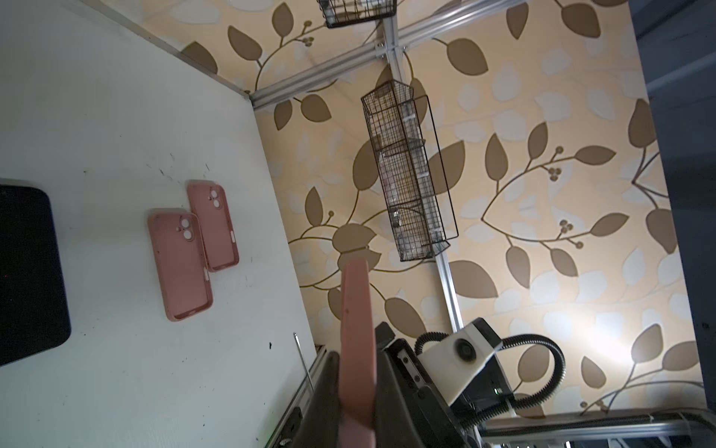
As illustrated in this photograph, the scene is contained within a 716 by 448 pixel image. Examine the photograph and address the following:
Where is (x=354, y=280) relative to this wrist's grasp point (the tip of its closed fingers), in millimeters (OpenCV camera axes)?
(0, -31, -1)

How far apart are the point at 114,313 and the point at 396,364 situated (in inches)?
13.08

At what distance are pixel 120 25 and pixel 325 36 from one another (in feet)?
1.231

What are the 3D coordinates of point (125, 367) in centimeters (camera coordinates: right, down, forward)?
(-27.1, 15.7, 29.0)

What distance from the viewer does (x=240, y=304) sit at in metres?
0.486

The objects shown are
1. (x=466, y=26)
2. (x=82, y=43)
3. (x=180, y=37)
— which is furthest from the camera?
(x=466, y=26)

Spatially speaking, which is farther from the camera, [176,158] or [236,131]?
[236,131]

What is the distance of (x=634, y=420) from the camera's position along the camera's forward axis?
2.020 ft

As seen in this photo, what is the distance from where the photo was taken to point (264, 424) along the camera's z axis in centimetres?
47.3

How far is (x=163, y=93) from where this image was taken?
1.393 feet

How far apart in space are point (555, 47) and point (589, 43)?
2.80 inches

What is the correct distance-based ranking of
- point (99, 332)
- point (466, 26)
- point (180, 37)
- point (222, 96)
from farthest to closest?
point (466, 26)
point (222, 96)
point (180, 37)
point (99, 332)

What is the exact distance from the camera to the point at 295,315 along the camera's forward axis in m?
0.659

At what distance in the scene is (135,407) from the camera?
0.291m

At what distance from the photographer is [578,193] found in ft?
2.010

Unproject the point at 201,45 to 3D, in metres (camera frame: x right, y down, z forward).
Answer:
(-0.317, -0.341, 0.507)

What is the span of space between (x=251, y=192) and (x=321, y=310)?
1.311ft

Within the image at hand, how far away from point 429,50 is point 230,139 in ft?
1.779

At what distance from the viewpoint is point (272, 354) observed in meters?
0.541

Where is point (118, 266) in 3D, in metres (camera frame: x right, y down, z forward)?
(-0.295, 0.048, 0.307)

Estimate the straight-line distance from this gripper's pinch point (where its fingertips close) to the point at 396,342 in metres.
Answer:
0.209

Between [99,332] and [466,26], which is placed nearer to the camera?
[99,332]

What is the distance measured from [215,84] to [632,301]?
1.100 meters

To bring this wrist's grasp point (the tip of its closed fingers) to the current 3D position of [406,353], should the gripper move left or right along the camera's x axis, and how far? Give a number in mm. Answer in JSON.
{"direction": "right", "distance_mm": 55}

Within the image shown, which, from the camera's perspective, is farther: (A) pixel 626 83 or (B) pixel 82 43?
(A) pixel 626 83

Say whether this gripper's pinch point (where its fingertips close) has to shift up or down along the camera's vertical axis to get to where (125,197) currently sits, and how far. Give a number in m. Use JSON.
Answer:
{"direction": "up", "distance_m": 0.084}

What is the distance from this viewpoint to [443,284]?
663 millimetres
